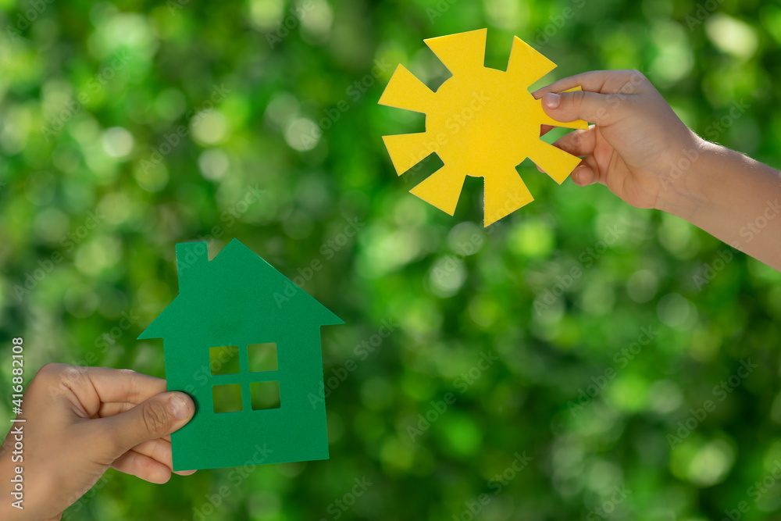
Let me know the depth of the green paper house @ x=243, y=361. In cm, please.

58.5 cm

Planning a pinch grasp: is the yellow paper sun narrower than the 5 cm finger gap? True or false?

false

The yellow paper sun — depth? In cm, please.

61.6 cm

Can I get the width of the green paper house @ x=243, y=361? In cm, please.

14.2 cm

